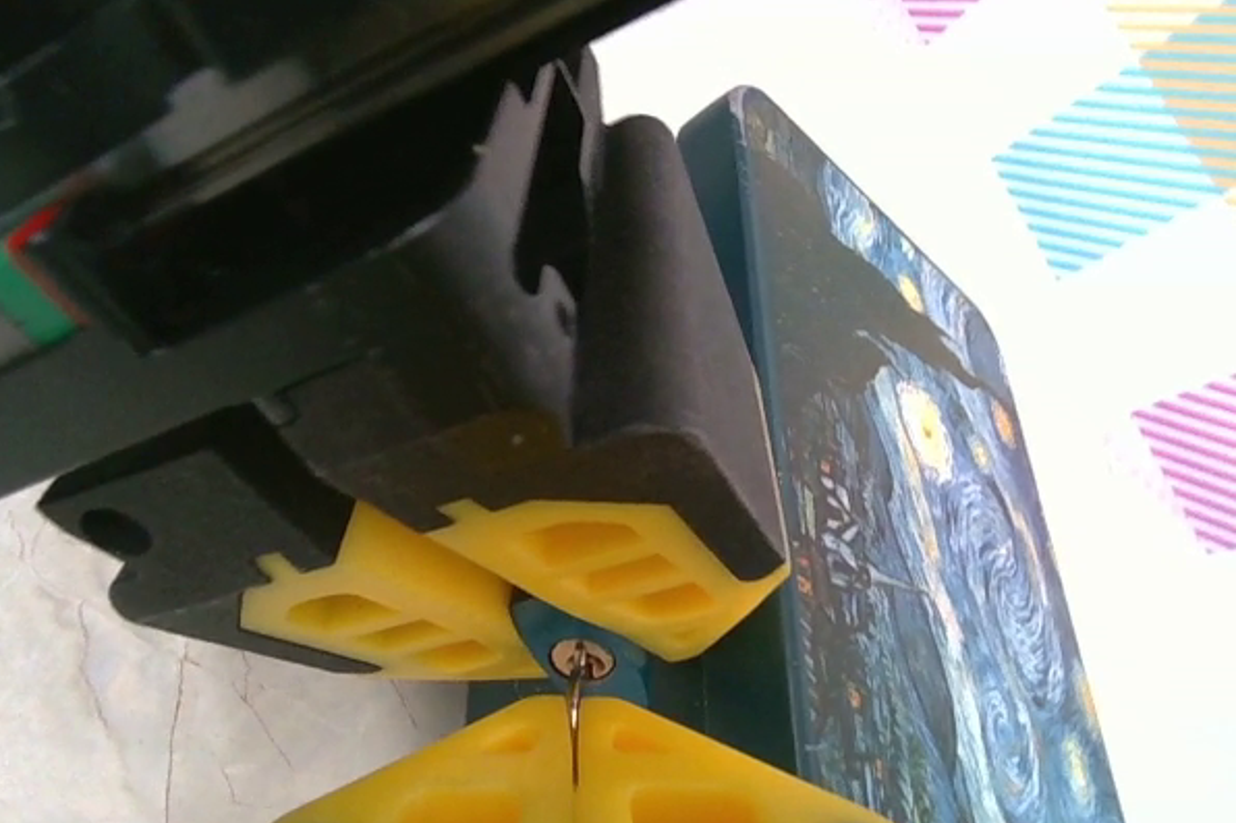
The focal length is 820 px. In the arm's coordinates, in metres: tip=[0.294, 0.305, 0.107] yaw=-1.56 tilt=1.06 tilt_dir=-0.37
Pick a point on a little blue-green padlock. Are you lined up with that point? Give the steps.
Little blue-green padlock: pixel (577, 656)
Where the gripper would land if lowered straight down: (319, 799)
Error right in the picture ≈ 0.002 m
Error up in the picture ≈ 0.011 m
Picture right, in the arm's axes = (cos(yaw), sin(yaw)) = (cos(-1.56), sin(-1.56)) = (0.011, -1.000)
Picture up, in the arm's axes = (-sin(yaw), cos(yaw)) = (1.000, 0.011)
Move = error right × picture right + error up × picture up = 0.002 × (0.011, -1.000) + 0.011 × (1.000, 0.011) = (0.011, -0.002) m
New position = tip + move = (0.294, 0.305) + (0.011, -0.002) = (0.305, 0.303) m
Distance to move = √(0.011² + (-0.002)²) = 0.011 m
Lined up (within 0.02 m)? 0.011 < 0.02, so yes
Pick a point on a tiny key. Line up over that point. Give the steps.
Tiny key: pixel (573, 716)
Where the gripper would land if lowered straight down: (319, 799)
Error right in the picture ≈ -0.005 m, ignoring height (the point only appears right of the landing spot because of the viewpoint)
Error up in the picture ≈ 0.002 m
Picture right, in the arm's axes = (cos(yaw), sin(yaw)) = (cos(-1.56), sin(-1.56)) = (0.011, -1.000)
Picture up, in the arm's axes = (-sin(yaw), cos(yaw)) = (1.000, 0.011)
Move = error right × picture right + error up × picture up = -0.005 × (0.011, -1.000) + 0.002 × (1.000, 0.011) = (0.002, 0.005) m
New position = tip + move = (0.294, 0.305) + (0.002, 0.005) = (0.296, 0.310) m
Distance to move = √(0.002² + 0.005²) = 0.005 m
Lined up already (within 0.02 m)? 0.005 < 0.02, so yes
